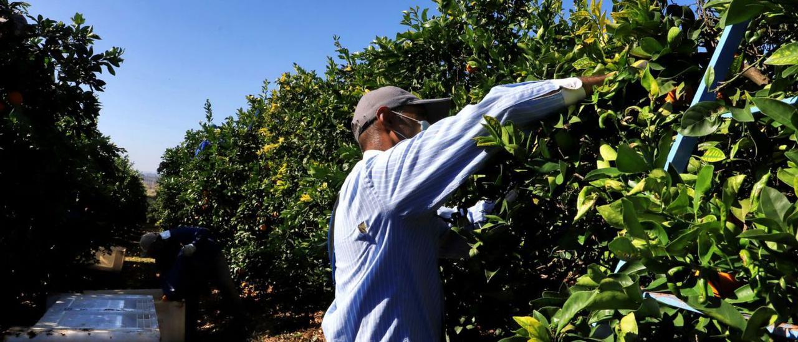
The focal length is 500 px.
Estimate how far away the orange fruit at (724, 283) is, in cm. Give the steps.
Edge pixels: (709, 284), (739, 284)
Actual span ≈ 5.3 cm
Span in the image = 739 − 709 = 30 px
Depth = focal length × actual span / span in the image = 500 × 5.3 / 30 = 88.3 cm
